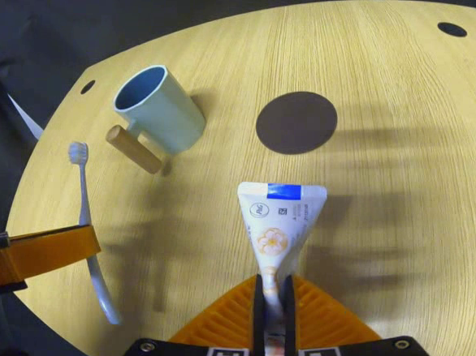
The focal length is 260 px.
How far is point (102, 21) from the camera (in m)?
0.431
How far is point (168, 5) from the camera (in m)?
0.409
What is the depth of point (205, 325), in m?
0.089
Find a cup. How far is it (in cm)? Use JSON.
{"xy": [154, 104], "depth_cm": 22.4}
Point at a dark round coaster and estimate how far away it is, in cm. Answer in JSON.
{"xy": [298, 114], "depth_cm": 26.8}
